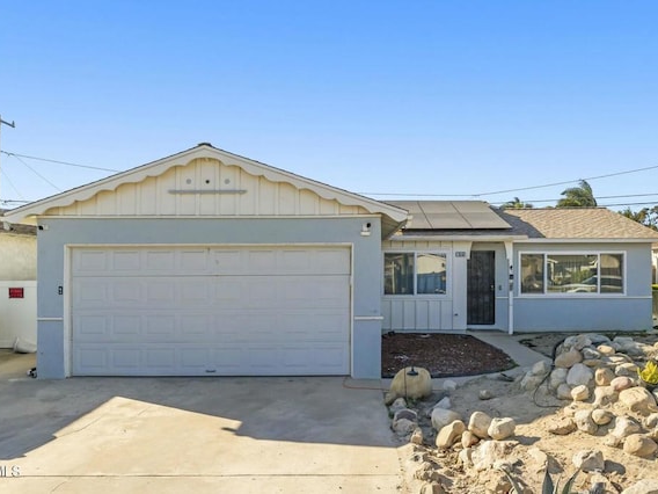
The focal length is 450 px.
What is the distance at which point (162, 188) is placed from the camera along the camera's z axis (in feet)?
26.3

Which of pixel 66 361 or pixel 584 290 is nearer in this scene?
pixel 66 361

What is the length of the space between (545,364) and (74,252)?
794 cm

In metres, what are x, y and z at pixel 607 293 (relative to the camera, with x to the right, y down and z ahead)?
(7.86, 1.32, 12.46)

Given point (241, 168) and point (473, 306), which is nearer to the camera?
point (241, 168)

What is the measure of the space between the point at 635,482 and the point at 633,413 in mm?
1090

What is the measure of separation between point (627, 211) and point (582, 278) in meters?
31.8

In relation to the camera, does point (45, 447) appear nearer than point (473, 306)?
Yes

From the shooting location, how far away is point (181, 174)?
26.2ft

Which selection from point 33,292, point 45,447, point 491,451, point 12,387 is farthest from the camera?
point 33,292

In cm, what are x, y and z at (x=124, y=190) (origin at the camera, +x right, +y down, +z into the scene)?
(-359, -99, 802)

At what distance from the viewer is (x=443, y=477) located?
4.06m

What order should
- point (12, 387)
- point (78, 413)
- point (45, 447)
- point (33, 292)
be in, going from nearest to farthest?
1. point (45, 447)
2. point (78, 413)
3. point (12, 387)
4. point (33, 292)

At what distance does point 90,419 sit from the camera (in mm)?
5936

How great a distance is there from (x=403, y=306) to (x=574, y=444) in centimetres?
805

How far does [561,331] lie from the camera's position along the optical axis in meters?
12.4

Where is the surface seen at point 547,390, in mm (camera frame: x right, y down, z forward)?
(2758, 1805, 5598)

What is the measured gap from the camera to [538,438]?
4.53 m

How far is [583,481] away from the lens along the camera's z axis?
3.69 metres

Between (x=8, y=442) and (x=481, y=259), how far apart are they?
11.1 m

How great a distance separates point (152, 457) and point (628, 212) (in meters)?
43.7

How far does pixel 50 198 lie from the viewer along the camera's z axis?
7881 millimetres

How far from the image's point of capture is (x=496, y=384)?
21.4 feet
